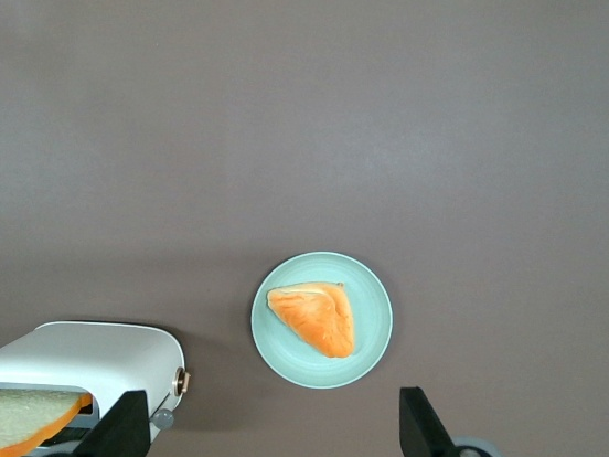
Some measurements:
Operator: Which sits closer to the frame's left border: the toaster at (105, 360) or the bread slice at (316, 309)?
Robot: The toaster.
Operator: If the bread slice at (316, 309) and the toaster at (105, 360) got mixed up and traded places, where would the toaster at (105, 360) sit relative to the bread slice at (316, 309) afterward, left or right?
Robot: Right.
